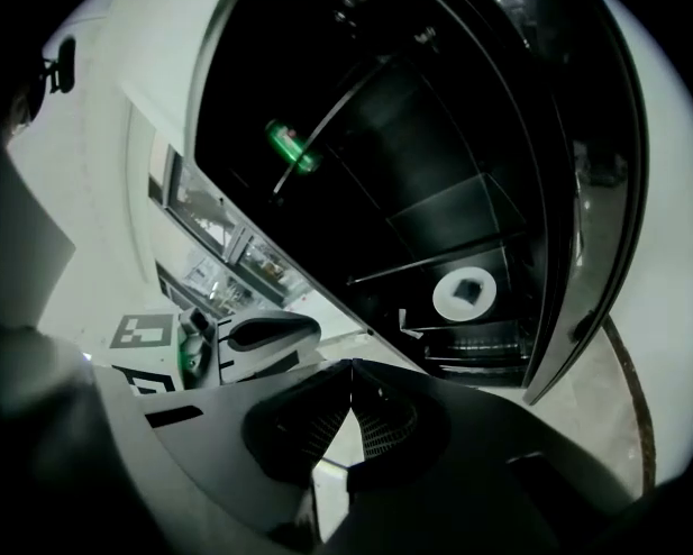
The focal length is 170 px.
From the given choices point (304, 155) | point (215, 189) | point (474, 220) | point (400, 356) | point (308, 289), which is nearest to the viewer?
point (215, 189)

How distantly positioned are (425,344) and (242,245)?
1296 mm

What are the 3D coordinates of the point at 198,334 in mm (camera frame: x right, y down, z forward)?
(-138, 52, 125)

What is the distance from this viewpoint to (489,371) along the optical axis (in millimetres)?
442

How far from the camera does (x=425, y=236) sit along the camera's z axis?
17.35 inches

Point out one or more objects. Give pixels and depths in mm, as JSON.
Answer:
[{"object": "green can", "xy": [290, 146], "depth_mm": 248}]

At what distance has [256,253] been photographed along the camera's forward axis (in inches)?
49.62

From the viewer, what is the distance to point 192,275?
63.84 inches

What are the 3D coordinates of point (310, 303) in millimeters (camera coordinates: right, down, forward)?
(-257, 189, 1193)

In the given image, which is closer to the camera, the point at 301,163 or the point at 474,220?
the point at 301,163

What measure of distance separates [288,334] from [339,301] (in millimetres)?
172

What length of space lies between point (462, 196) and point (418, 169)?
0.12 meters

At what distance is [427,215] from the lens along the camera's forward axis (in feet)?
1.28

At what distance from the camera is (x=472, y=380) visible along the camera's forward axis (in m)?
0.48

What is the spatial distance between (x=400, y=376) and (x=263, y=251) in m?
1.36

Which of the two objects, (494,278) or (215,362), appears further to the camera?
(494,278)

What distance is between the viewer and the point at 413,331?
417mm

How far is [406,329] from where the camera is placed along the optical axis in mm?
405
